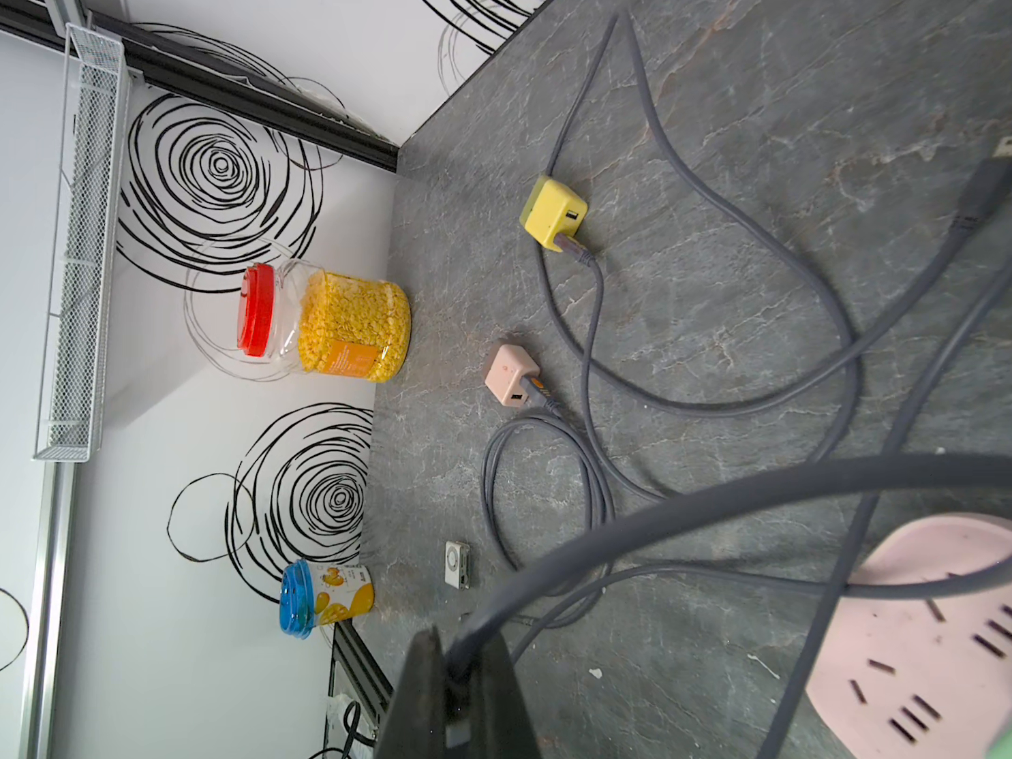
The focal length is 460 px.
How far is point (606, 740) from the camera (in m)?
0.306
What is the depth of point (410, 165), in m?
0.679
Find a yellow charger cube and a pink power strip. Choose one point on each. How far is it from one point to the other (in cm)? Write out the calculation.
Yellow charger cube: at (555, 212), depth ≈ 35.7 cm
Pink power strip: at (927, 672), depth ≈ 16.1 cm
Offset in the image plane ≈ 24.1 cm
Depth offset = 35.7 - 16.1 = 19.6 cm
Straight-line distance = √(offset in the image plane² + depth offset²) = √(24.1² + 19.6²) = 31.1 cm
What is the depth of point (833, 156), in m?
0.223
